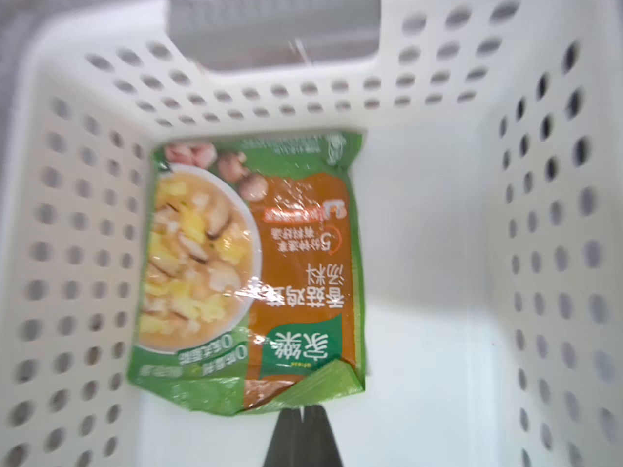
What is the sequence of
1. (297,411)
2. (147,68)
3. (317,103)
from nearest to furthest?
(297,411)
(147,68)
(317,103)

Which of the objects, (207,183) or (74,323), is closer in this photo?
(74,323)

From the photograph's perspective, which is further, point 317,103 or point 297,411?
point 317,103

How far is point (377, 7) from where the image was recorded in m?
0.113

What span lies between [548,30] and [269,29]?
10.2 centimetres

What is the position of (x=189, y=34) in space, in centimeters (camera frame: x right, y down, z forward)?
(-4.7, -7.0, 12.4)

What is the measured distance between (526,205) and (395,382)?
9.7 cm

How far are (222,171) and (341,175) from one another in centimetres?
6.5

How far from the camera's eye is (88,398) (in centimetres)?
15.3

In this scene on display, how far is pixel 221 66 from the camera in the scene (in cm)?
14.1

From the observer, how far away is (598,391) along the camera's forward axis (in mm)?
97

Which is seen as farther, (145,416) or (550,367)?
(145,416)

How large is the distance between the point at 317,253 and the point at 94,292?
110 millimetres

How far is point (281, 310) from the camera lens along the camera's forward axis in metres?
0.167

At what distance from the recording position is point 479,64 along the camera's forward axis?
0.466 ft

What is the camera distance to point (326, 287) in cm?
16.5

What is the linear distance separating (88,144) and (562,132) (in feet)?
0.629

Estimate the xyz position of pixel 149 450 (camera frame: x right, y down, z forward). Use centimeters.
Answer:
(-9.2, 11.5, 18.2)

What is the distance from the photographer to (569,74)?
0.114m

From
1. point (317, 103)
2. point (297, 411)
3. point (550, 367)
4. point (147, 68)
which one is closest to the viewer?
point (297, 411)

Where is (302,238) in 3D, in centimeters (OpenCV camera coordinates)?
(-0.5, 0.3, 17.0)

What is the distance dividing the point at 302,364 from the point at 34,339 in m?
0.113

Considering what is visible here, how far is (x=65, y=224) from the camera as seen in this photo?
0.455ft
